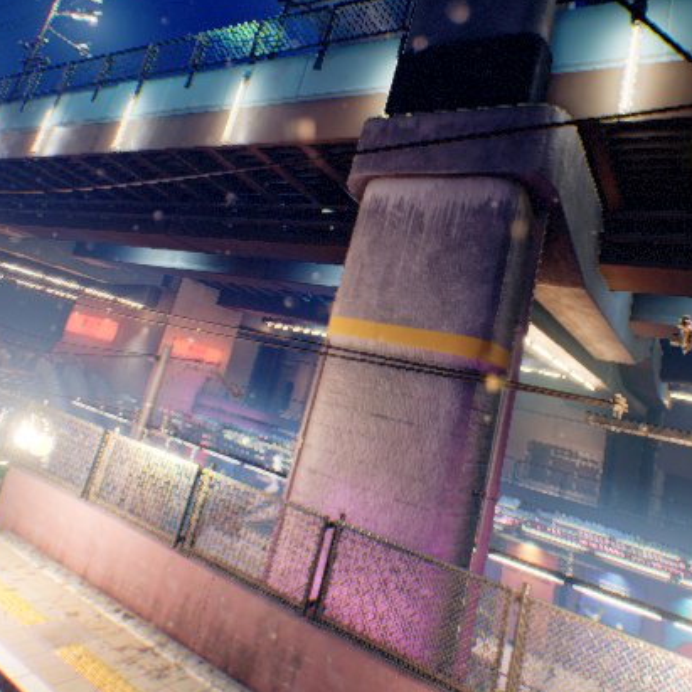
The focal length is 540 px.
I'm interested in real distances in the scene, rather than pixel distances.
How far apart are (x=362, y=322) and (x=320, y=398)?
61.4 inches

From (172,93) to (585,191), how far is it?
12.8m

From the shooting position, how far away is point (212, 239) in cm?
1960

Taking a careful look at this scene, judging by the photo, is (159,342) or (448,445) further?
(159,342)

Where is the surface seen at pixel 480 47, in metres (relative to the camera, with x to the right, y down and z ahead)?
(2.56, -5.70, 9.40)

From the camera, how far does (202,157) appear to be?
16.3 metres

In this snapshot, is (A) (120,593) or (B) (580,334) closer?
(A) (120,593)

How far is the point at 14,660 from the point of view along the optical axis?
7371 mm

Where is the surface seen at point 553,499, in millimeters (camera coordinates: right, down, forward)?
(10576, 7606, 27396)

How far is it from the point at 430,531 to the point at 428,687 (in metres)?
2.28

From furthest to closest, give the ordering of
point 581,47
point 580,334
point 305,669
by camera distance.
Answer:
1. point 580,334
2. point 581,47
3. point 305,669

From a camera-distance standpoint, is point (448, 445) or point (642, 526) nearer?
point (448, 445)

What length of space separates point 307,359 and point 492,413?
56.1 m

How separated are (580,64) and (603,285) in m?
5.37

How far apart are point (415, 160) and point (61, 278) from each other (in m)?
32.5

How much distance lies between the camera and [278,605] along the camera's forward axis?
767 centimetres

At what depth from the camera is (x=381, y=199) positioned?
32.9 feet

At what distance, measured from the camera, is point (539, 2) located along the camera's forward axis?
9001mm

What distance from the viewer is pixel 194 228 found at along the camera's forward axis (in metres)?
19.9

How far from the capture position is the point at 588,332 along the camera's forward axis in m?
15.0

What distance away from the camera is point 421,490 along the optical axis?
8.52m

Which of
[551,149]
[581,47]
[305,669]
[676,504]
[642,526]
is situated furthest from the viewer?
[676,504]

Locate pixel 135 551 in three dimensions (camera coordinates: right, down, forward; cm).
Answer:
(-316, 307, 931)
